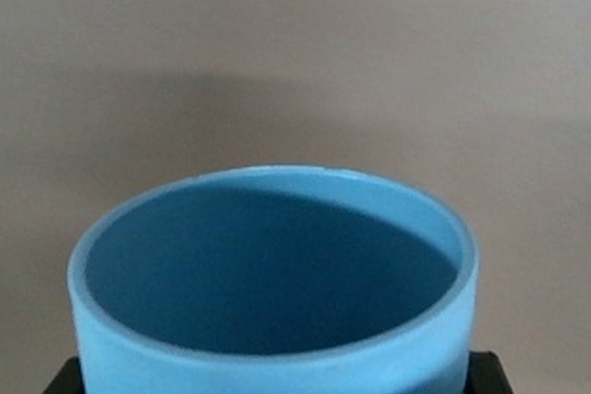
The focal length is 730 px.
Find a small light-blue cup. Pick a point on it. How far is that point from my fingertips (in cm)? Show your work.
Where the fingertips would meet: at (283, 376), depth ≈ 16.4 cm
Small light-blue cup: at (274, 314), depth ≈ 17.3 cm
Ahead = object depth − fingertip depth = 17.3 − 16.4 = 0.9 cm
Right of the fingertips ≈ -0.3 cm
Down from the fingertips ≈ -1.1 cm
Total distance = √(ahead² + right² + down²) = √(0.9² + (-0.3)² + (-1.1)²) = 1.5 cm
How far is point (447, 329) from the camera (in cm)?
12.0
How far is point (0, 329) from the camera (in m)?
0.318
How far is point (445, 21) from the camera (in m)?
0.256
